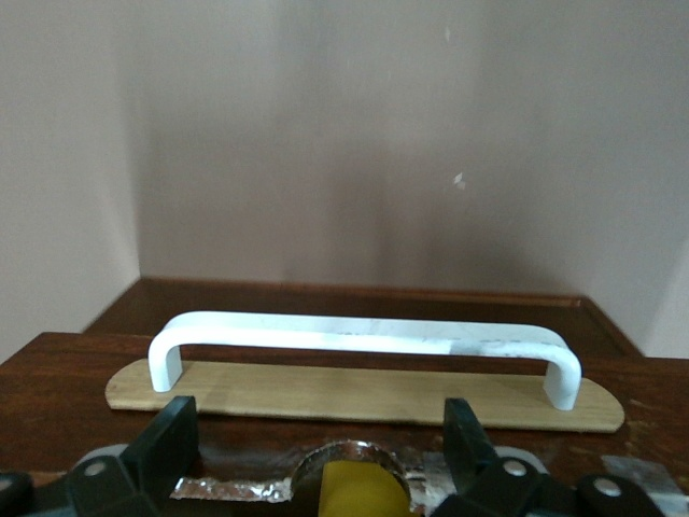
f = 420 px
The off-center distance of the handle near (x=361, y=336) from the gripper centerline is 15mm right.
